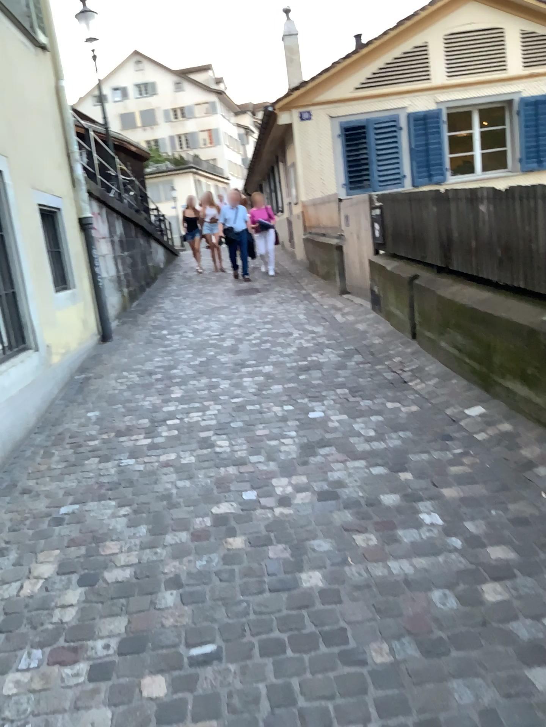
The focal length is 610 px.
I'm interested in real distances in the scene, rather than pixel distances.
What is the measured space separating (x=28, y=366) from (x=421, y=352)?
3.03m

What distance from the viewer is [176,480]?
10.4ft

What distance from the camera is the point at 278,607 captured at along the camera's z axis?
207 centimetres

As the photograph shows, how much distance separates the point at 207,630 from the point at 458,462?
1600 mm

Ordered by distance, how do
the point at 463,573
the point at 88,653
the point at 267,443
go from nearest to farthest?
the point at 88,653 → the point at 463,573 → the point at 267,443

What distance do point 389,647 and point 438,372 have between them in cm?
278

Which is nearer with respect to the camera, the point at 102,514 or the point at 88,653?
the point at 88,653

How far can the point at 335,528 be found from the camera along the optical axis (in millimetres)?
2549

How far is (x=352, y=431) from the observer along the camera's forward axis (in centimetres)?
359

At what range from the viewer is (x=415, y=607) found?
2.02 meters

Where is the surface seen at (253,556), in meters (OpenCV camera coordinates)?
(-0.07, 0.79, 2.39)

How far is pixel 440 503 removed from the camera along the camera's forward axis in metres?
2.68

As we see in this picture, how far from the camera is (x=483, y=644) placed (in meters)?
1.84

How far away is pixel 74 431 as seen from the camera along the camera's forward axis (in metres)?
4.05

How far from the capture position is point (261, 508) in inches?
109

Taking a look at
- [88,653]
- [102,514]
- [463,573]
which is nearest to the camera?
[88,653]

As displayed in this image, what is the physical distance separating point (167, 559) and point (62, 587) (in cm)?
40

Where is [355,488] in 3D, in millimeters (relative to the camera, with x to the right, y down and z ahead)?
(399, 634, 2891)

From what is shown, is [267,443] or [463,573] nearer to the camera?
[463,573]

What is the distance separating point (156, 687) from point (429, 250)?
3898mm

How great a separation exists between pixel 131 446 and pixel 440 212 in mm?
2743

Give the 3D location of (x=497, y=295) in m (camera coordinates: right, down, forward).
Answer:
(1.39, -0.37, 3.74)
